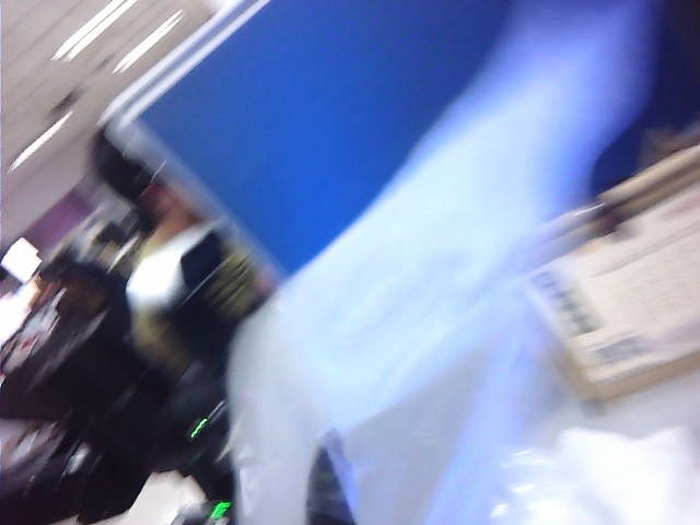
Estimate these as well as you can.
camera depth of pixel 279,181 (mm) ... 551
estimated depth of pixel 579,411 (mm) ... 437
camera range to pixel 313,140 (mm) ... 544
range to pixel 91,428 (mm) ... 306
